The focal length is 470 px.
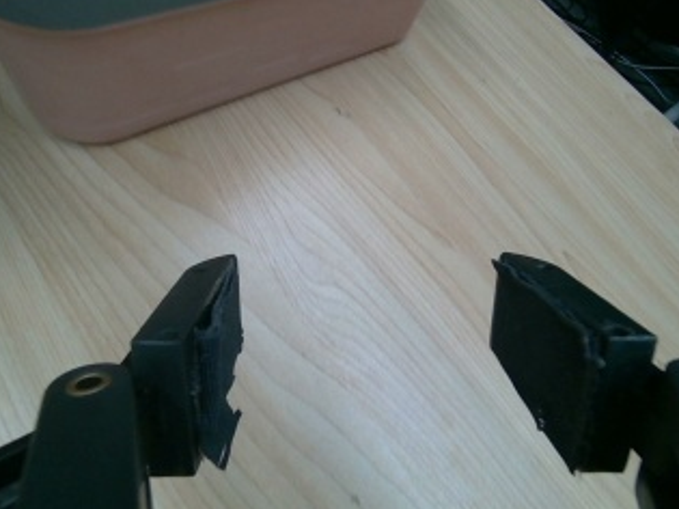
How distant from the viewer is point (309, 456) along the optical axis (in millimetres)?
192

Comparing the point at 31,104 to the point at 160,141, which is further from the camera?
the point at 160,141

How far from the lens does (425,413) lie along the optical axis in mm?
213

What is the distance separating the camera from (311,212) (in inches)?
9.73

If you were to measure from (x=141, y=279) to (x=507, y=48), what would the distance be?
1.033ft

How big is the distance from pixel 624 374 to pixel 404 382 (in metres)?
0.155

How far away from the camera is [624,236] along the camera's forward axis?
29.8 cm

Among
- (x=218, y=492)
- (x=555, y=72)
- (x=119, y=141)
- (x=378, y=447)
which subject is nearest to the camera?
(x=218, y=492)

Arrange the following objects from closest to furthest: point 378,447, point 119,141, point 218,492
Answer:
point 218,492 → point 378,447 → point 119,141

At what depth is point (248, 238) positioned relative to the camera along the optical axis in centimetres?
23.0

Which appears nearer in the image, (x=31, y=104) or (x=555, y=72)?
(x=31, y=104)

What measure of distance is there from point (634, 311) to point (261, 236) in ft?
0.709

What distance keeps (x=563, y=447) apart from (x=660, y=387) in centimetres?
1.9

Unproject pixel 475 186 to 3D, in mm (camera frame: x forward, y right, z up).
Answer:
(286, 82, 41)

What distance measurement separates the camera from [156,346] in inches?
2.58

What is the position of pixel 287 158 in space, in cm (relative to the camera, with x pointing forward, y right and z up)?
(25.9, -2.9, 5.3)

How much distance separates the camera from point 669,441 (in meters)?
0.064

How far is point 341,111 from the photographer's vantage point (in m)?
0.286

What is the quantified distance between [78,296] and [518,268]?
0.592ft

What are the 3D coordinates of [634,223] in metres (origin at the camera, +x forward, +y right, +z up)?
(0.307, 0.191, 0.020)

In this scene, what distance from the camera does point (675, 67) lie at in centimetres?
157.8

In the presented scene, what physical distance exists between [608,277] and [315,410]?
0.194 metres

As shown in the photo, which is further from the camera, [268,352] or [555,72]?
[555,72]
